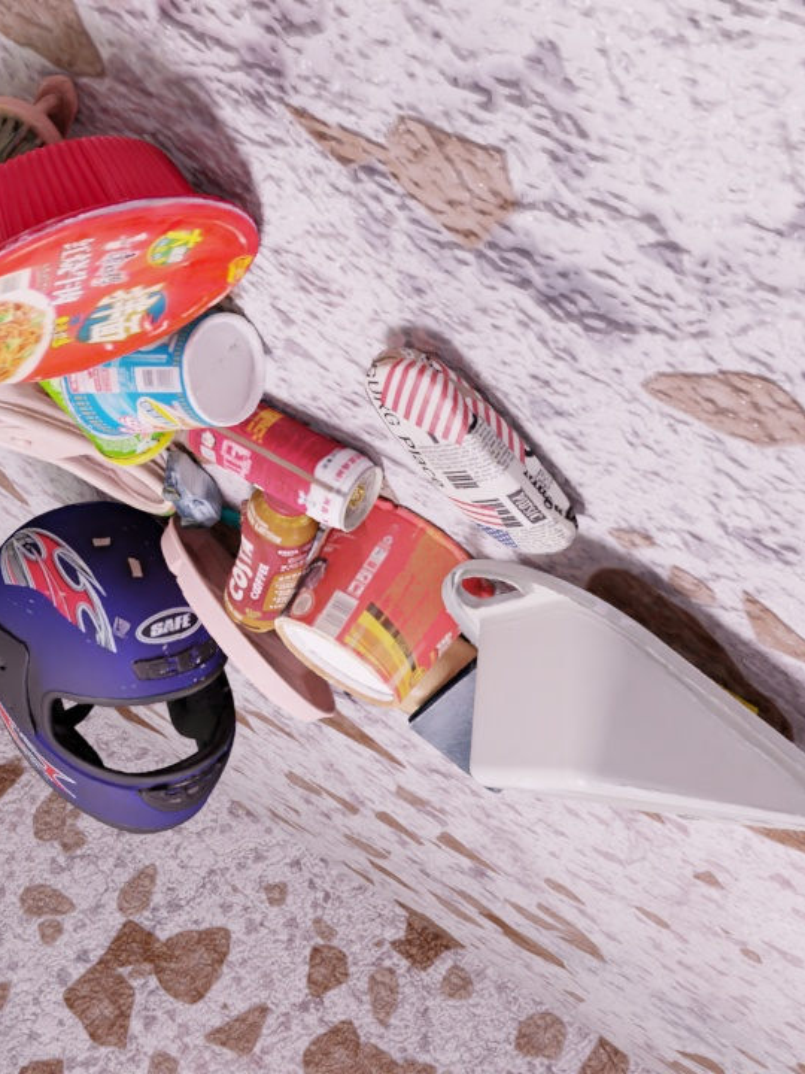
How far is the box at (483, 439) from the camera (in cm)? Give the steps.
Edge pixels: (375, 358), (567, 548)
Physical size ≈ 15.2 cm
Apparent size = √((567 − 375)² + (548 − 358)²) = 270 px
Focal length ≈ 1370 px
Depth = focal length × physical size ÷ apparent size = 1370 × 15.2 ÷ 270 = 77.1 cm
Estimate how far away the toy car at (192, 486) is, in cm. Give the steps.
Edge pixels: (166, 450), (218, 522)
Physical size ≈ 7.5 cm
Apparent size = √((218 − 166)² + (522 − 450)²) = 89 px
Depth = focal length × physical size ÷ apparent size = 1370 × 7.5 ÷ 89 = 115.4 cm
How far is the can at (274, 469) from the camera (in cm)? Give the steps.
Edge pixels: (189, 430), (362, 521)
Physical size ≈ 13.4 cm
Apparent size = √((362 − 189)² + (521 − 430)²) = 195 px
Depth = focal length × physical size ÷ apparent size = 1370 × 13.4 ÷ 195 = 94.1 cm
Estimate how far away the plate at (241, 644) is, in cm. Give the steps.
Edge pixels: (169, 520), (314, 721)
Physical size ≈ 22.2 cm
Apparent size = √((314 − 169)² + (721 − 520)²) = 248 px
Depth = focal length × physical size ÷ apparent size = 1370 × 22.2 ÷ 248 = 122.6 cm
